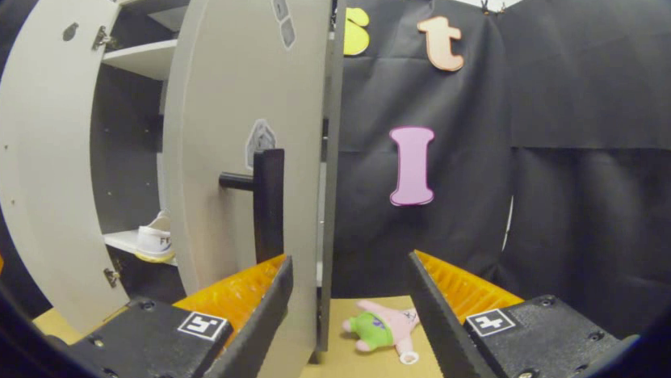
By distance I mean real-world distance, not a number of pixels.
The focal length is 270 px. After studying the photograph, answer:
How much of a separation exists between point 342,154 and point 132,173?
67.6cm

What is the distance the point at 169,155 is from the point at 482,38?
114.0 centimetres

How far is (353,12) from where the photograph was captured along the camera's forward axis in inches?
30.32

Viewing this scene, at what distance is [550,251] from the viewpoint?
2.179ft

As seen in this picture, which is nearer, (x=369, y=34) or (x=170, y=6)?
(x=170, y=6)

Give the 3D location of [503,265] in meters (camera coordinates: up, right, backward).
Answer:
(-0.408, 0.724, -0.919)

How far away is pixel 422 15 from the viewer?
29.86 inches

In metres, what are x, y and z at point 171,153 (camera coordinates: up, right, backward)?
(0.019, -0.092, -0.122)

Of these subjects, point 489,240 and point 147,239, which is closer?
point 147,239

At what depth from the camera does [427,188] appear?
2.959ft

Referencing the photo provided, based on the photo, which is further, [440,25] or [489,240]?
[489,240]

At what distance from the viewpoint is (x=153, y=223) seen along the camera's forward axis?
1.331ft

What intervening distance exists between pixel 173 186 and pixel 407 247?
937mm

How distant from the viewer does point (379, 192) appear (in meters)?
0.912

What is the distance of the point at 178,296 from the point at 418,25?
128.0 centimetres

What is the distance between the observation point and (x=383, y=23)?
78.1 centimetres

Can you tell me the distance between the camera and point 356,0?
756 mm

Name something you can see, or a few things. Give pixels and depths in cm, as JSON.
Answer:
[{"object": "plush star toy", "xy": [383, 330], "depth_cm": 58.3}]
